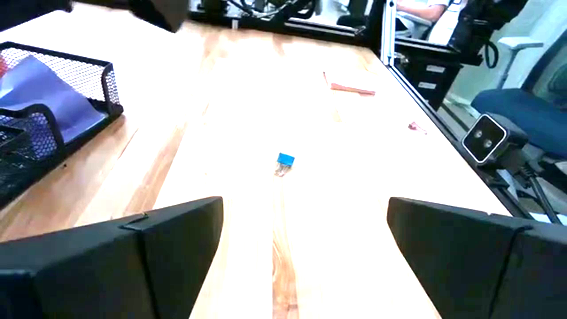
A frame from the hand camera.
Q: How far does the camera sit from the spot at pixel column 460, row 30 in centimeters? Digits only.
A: 70.2
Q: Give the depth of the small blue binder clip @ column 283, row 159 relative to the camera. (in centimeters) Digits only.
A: 27.9
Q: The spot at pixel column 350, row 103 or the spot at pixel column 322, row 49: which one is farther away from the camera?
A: spot at pixel column 322, row 49
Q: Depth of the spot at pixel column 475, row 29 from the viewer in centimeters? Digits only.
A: 67.2
